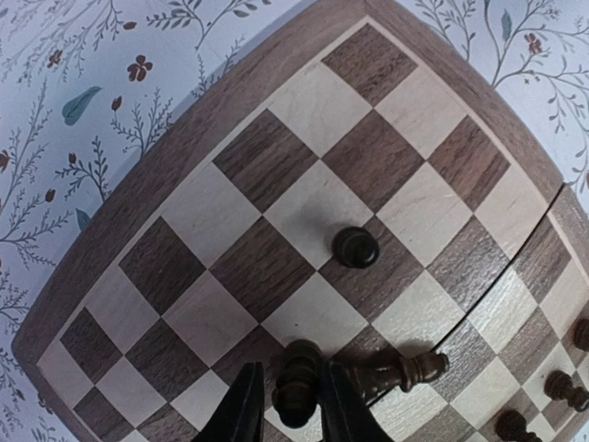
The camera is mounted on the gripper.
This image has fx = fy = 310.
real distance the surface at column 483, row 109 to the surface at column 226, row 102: 11.1 centimeters
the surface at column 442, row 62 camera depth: 11.6 centimeters
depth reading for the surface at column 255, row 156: 11.9 centimeters
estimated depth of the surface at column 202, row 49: 14.8 centimeters
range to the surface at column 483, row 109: 11.4 centimeters
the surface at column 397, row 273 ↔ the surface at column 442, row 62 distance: 9.3 centimeters
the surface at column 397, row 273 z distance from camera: 11.5 centimeters
